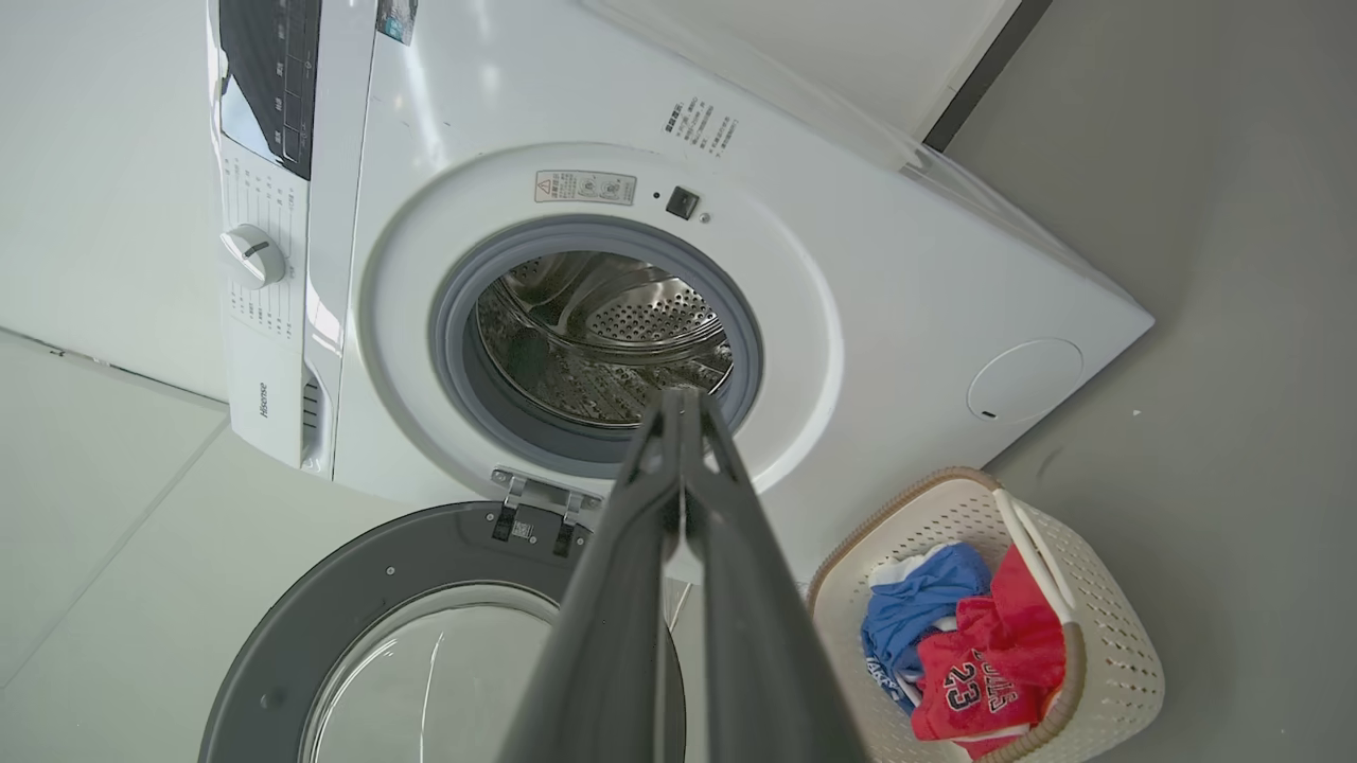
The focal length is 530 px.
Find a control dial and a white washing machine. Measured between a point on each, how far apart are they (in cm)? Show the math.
Control dial: at (251, 255), depth ~ 45.5 cm
White washing machine: at (553, 224), depth ~ 45.0 cm
Difference across the image ~ 26.9 cm
Depth difference = 45.5 - 45.0 = 0.5 cm
Straight-line distance = sqrt(difference across the image**2 + depth difference**2) = sqrt(26.9**2 + 0.5**2) = 26.9 cm
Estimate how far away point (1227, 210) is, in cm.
47.5
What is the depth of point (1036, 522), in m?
0.42
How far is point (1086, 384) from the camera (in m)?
0.56
